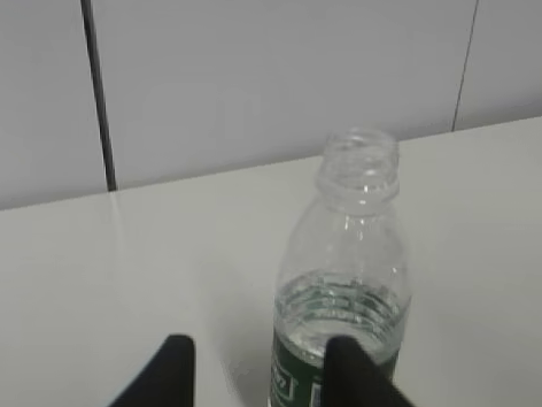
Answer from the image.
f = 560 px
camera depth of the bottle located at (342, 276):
23.6 centimetres.
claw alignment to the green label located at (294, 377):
Right by 1.5 centimetres, down by 8.4 centimetres.
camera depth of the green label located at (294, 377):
24.8 centimetres.
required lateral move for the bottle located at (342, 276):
Right.
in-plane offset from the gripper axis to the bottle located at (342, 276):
Right by 3.5 centimetres, down by 3.7 centimetres.
